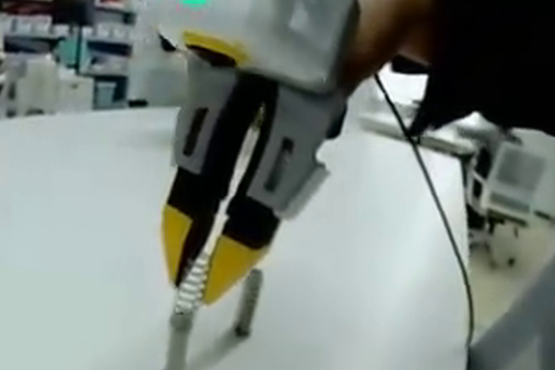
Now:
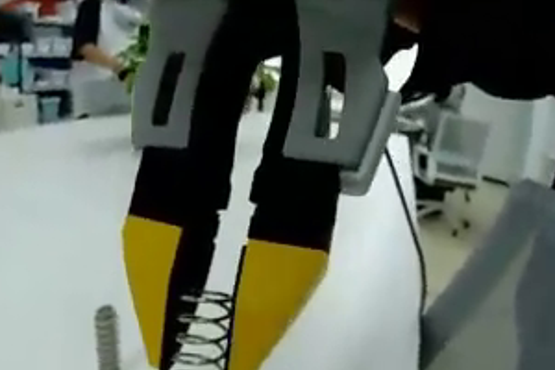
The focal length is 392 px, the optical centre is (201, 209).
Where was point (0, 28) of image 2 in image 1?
[61, 9]
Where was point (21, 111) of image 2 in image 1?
[76, 93]
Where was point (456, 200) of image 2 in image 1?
[504, 234]
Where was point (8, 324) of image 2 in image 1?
[67, 313]
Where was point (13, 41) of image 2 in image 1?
[74, 23]
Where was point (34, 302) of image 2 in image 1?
[94, 293]
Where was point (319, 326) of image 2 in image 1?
[373, 347]
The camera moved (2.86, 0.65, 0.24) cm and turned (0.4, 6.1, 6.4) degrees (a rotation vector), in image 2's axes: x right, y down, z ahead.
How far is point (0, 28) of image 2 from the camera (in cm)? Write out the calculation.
In image 1: (61, 9)
Lens distortion: too large to triangulate
Estimated depth: about 367.5 cm
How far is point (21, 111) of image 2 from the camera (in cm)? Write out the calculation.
In image 1: (76, 93)
Lens distortion: too large to triangulate
Estimated depth: about 294.5 cm
